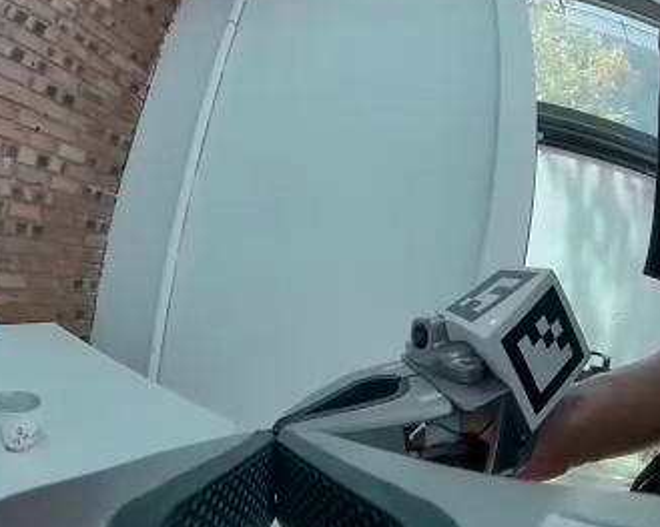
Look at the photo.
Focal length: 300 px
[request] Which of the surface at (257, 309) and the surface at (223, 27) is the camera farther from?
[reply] surface at (223, 27)
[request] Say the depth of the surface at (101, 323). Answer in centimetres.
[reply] 100
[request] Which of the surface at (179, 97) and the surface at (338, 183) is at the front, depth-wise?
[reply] surface at (338, 183)
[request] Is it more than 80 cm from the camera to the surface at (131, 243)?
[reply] yep
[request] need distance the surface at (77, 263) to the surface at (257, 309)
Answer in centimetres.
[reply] 77
